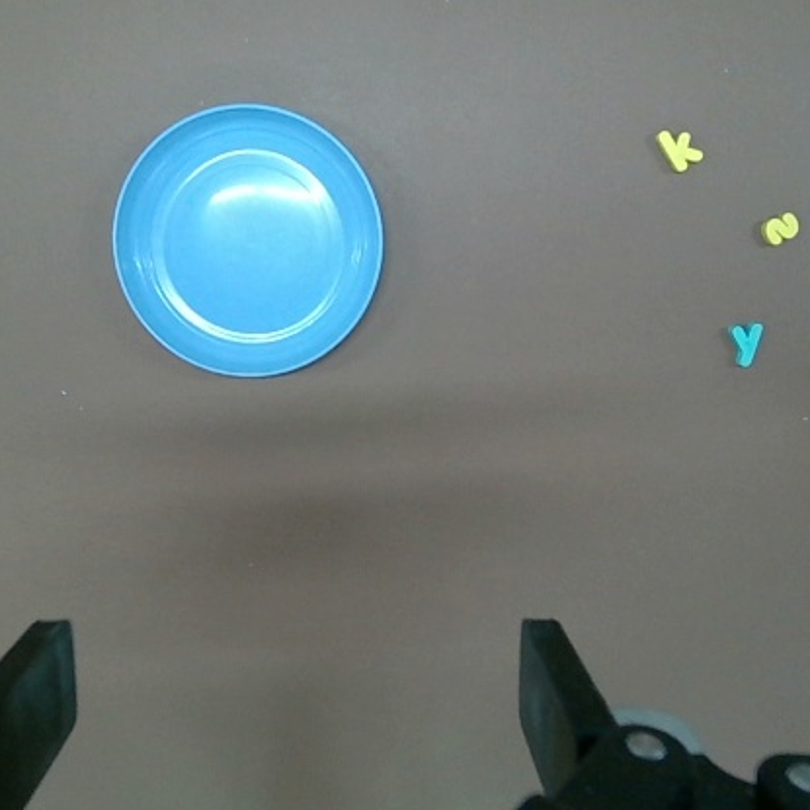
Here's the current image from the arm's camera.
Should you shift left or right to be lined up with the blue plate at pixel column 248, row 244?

Left.

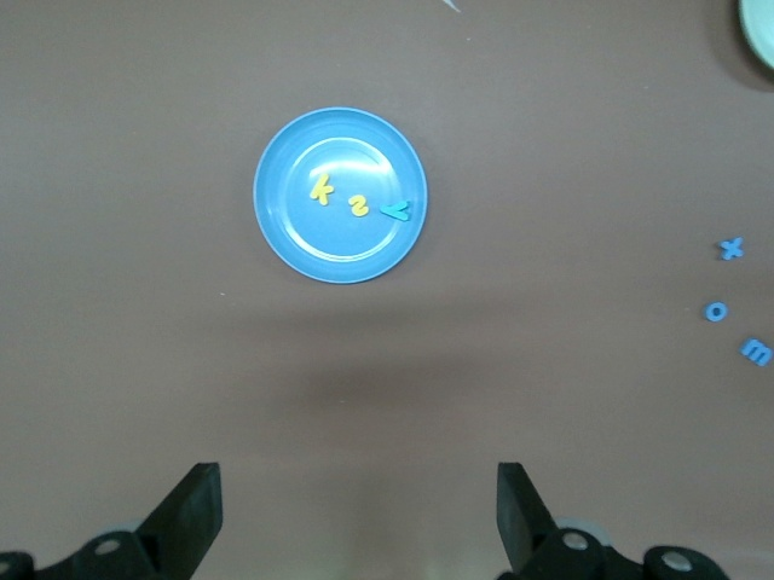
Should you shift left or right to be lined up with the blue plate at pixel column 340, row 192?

Left.

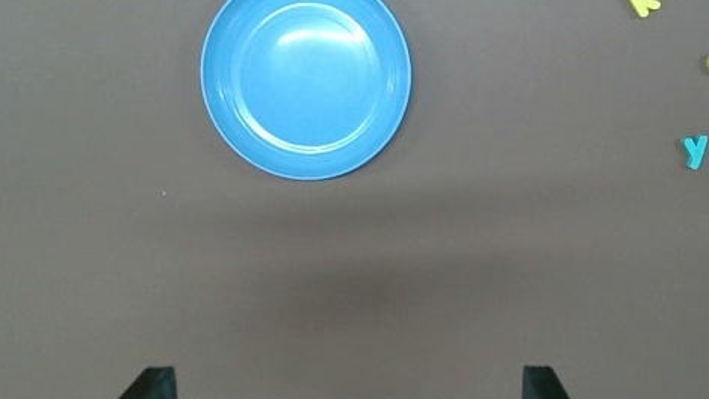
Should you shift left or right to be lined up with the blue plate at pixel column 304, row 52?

Left.

